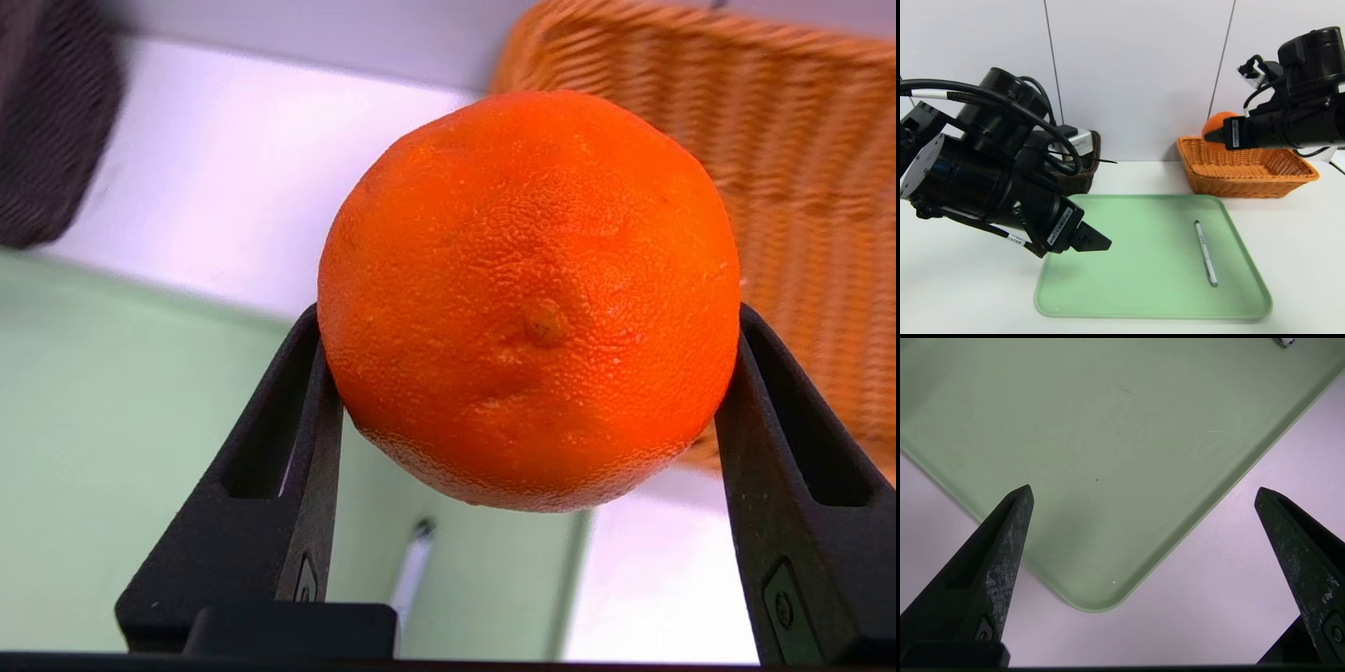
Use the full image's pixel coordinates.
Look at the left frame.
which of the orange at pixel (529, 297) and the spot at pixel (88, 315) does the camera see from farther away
spot at pixel (88, 315)
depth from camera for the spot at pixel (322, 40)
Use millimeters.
364
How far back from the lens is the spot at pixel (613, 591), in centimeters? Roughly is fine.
28
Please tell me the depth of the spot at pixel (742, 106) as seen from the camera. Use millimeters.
283
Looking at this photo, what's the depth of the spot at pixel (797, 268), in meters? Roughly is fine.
0.31
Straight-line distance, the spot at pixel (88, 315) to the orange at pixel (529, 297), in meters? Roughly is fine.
0.34
